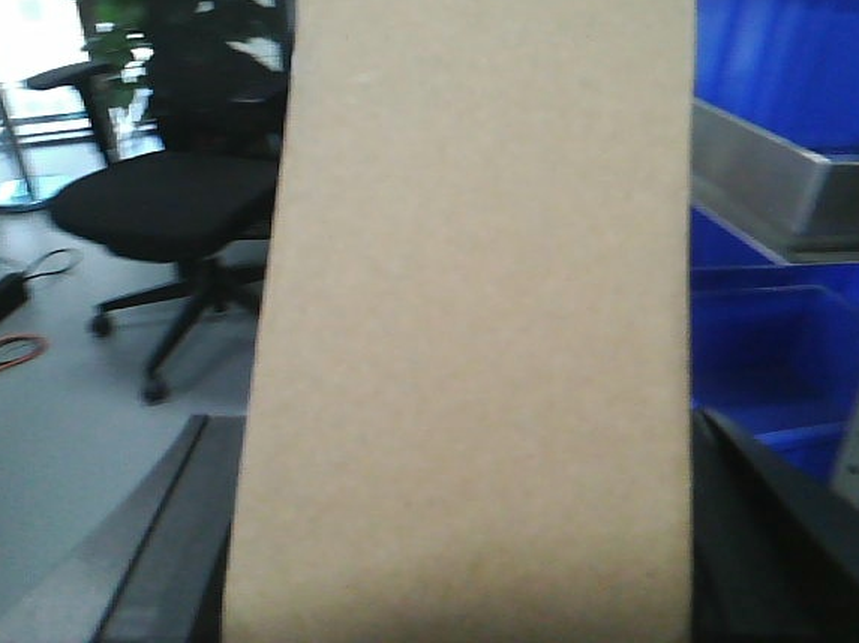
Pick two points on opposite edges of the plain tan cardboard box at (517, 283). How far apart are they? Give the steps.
Actual size ≈ 4.5 cm
Endpoints: (267, 281), (686, 285)
Apparent size = sqrt((686 - 267)^2 + (285 - 281)^2) = 419 px
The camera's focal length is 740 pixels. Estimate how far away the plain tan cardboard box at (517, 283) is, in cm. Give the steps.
Depth = focal length * actual size / apparent size = 740 * 4.5 / 419 = 7.9 cm
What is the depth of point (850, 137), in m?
0.73
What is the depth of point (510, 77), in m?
0.08
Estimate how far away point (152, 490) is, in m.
0.08
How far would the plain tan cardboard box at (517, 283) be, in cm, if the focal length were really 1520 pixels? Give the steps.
Depth = focal length * actual size / apparent size = 1520 * 4.5 / 419 = 16.3 cm
